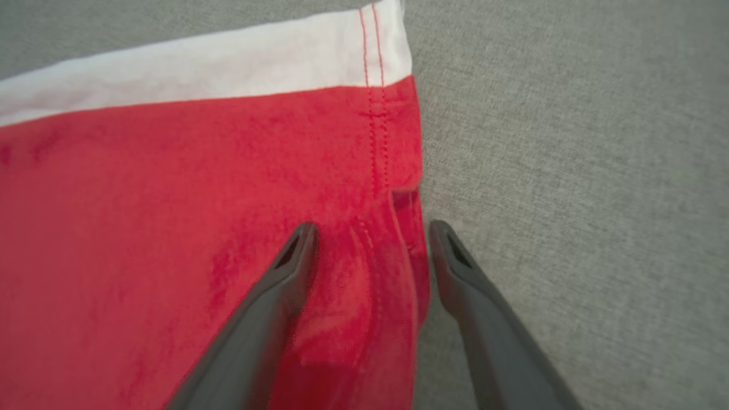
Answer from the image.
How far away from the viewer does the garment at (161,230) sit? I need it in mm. 106 mm
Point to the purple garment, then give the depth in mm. Purple garment not visible
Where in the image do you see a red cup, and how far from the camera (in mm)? Not in this picture
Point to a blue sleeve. Not in view
